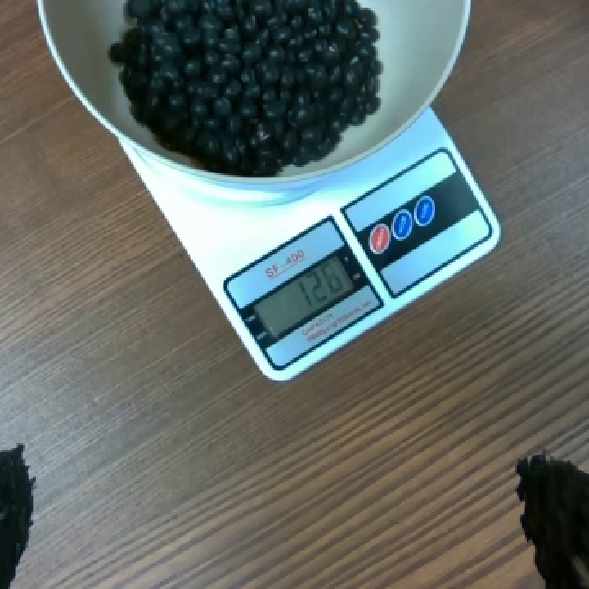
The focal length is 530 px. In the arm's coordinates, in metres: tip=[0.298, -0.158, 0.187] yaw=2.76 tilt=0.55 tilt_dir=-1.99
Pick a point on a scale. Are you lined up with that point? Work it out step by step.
Scale: pixel (362, 269)
Where the gripper would land: (276, 391)
Error right in the image: about 0.044 m
Error up in the image: about 0.066 m
Image right, in the arm's axes = (cos(yaw), sin(yaw)) = (cos(2.76), sin(2.76)) = (-0.928, 0.372)
Image up, in the arm's axes = (-sin(yaw), cos(yaw)) = (-0.372, -0.928)
Move = error right * image right + error up * image up = 0.044 * (-0.928, 0.372) + 0.066 * (-0.372, -0.928) = (-0.065, -0.045) m
Target = tip + move = (0.298, -0.158) + (-0.065, -0.045) = (0.233, -0.203) m
Length of the move = sqrt((-0.065)^2 + (-0.045)^2) = 0.079 m
Lined up (within 0.02 m)? 0.079 >= 0.02, so no
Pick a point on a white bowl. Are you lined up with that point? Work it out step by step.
White bowl: pixel (84, 82)
Where the gripper would land: (276, 391)
Error right in the image: about -0.078 m
Error up in the image: about 0.127 m
Image right, in the arm's axes = (cos(yaw), sin(yaw)) = (cos(2.76), sin(2.76)) = (-0.928, 0.372)
Image up, in the arm's axes = (-sin(yaw), cos(yaw)) = (-0.372, -0.928)
Move = error right * image right + error up * image up = -0.078 * (-0.928, 0.372) + 0.127 * (-0.372, -0.928) = (0.025, -0.147) m
Target = tip + move = (0.298, -0.158) + (0.025, -0.147) = (0.323, -0.305) m
Length of the move = sqrt(0.025^2 + (-0.147)^2) = 0.149 m
Lined up (within 0.02 m)? 0.149 >= 0.02, so no
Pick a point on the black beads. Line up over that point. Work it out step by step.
Black beads: pixel (252, 74)
Where the gripper would land: (276, 391)
Error right in the image: about -0.014 m
Error up in the image: about 0.150 m
Image right, in the arm's axes = (cos(yaw), sin(yaw)) = (cos(2.76), sin(2.76)) = (-0.928, 0.372)
Image up, in the arm's axes = (-sin(yaw), cos(yaw)) = (-0.372, -0.928)
Move = error right * image right + error up * image up = -0.014 * (-0.928, 0.372) + 0.150 * (-0.372, -0.928) = (-0.043, -0.144) m
Target = tip + move = (0.298, -0.158) + (-0.043, -0.144) = (0.255, -0.302) m
Length of the move = sqrt((-0.043)^2 + (-0.144)^2) = 0.150 m
Lined up already (within 0.02 m)? 0.150 >= 0.02, so no
